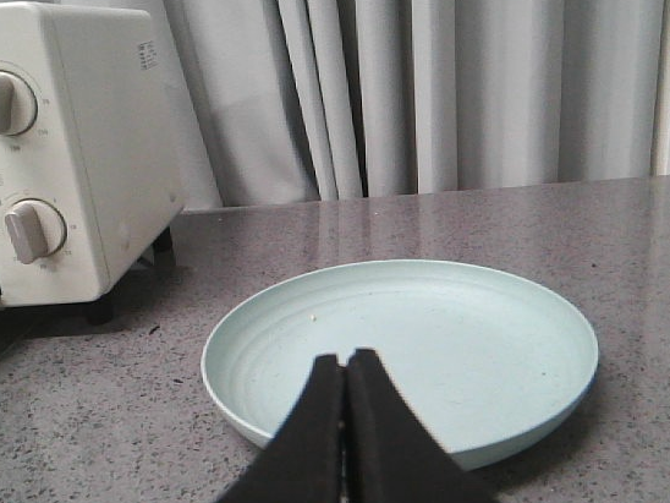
[request] So how far away from us is the pale green plate at <468, 333> in this picture?
(A) 35 centimeters (B) 16 centimeters (C) 3 centimeters (D) 7 centimeters
[reply] (A)
[request] Which has the lower depth value, the spot at pixel <537, 462> or the spot at pixel <444, 388>?
(A) the spot at pixel <444, 388> (B) the spot at pixel <537, 462>
[reply] (B)
[request] Please verify whether the lens is less than 10 centimeters from the spot at pixel <439, 486>.
(A) Yes (B) No
[reply] (A)
[request] Estimate how far from the lens the spot at pixel <50, 193> is.
(A) 57 centimeters (B) 36 centimeters
[reply] (B)
